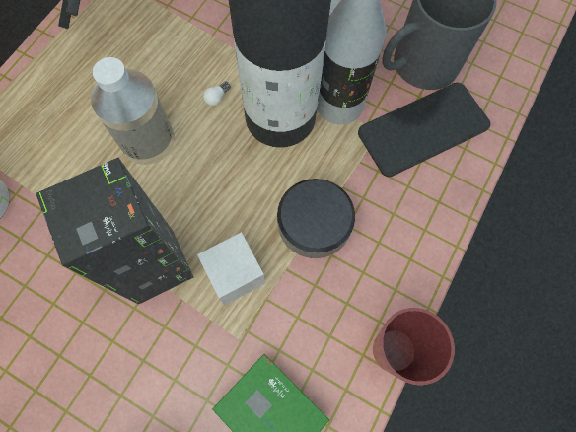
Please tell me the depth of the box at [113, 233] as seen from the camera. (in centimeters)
around 34.6 centimetres
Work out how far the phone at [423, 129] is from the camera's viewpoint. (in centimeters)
around 58.5 centimetres
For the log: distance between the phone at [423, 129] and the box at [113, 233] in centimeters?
around 39.3 centimetres
